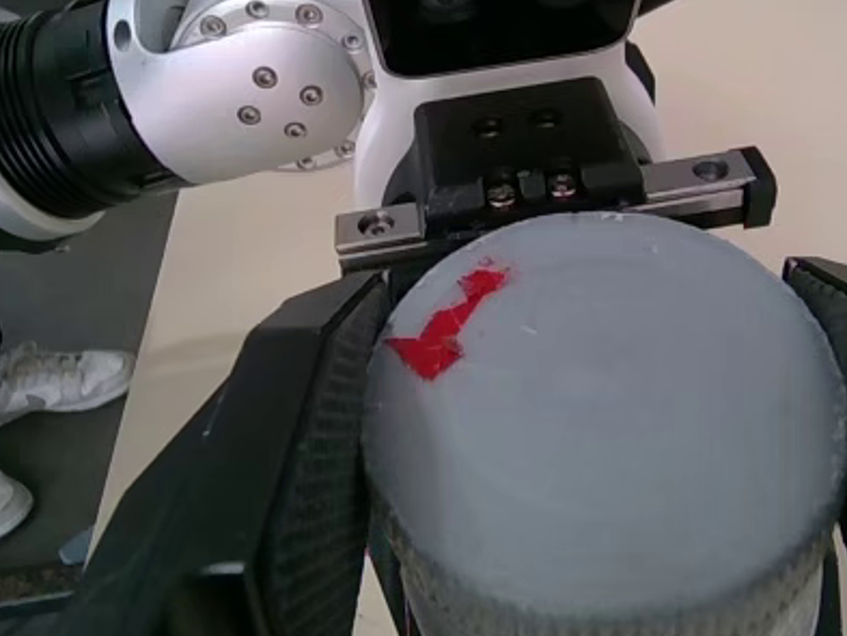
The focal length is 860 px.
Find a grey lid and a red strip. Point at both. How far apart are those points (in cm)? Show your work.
Grey lid: pixel (626, 451), depth ≈ 7.6 cm
Red strip: pixel (434, 350), depth ≈ 8.5 cm
Offset in the image plane ≈ 2.0 cm
Depth offset = 8.5 - 7.6 = 0.9 cm
Straight-line distance = √(offset in the image plane² + depth offset²) = √(2.0² + 0.9²) = 2.2 cm
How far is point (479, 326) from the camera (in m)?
0.09
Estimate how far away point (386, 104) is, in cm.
15.9
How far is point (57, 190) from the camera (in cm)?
22.5
